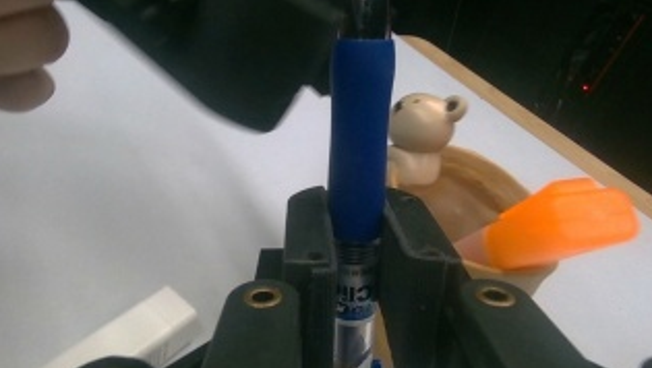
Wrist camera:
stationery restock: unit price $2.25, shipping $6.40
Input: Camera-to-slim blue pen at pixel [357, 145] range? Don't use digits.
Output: nine centimetres
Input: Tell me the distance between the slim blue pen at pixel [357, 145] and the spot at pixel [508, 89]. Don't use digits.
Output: one hundred fifty-five centimetres
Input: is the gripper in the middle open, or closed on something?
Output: closed on a pen
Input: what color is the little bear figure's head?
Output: cream / off-white
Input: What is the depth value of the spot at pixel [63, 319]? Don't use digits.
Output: seventeen centimetres
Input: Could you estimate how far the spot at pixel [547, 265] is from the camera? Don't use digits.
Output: fifteen centimetres
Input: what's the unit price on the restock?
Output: $2.25
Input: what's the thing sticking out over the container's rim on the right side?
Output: a highlighter marker
